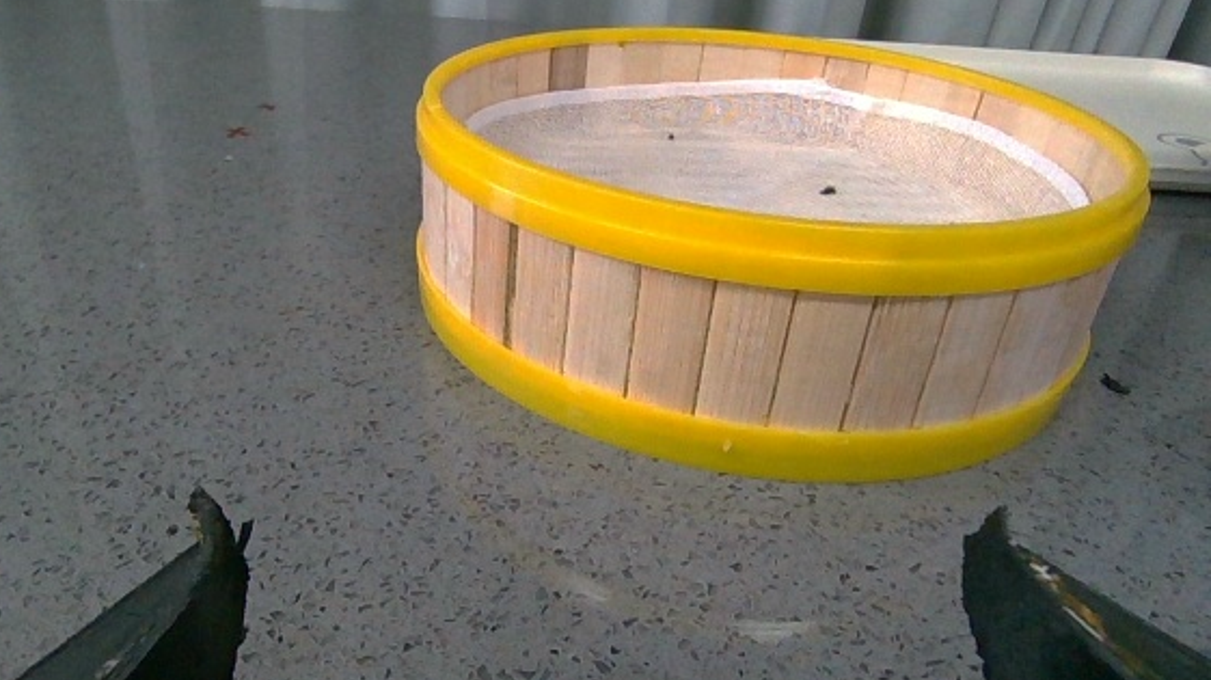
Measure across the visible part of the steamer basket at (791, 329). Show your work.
True span ≈ 18.3 cm
Edge pixels: (424, 212), (1101, 296)
Apparent span = √((1101 − 424)² + (296 − 212)²) = 682 px
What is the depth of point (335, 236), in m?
0.333
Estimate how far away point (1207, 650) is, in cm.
17.8
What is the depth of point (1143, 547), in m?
0.204
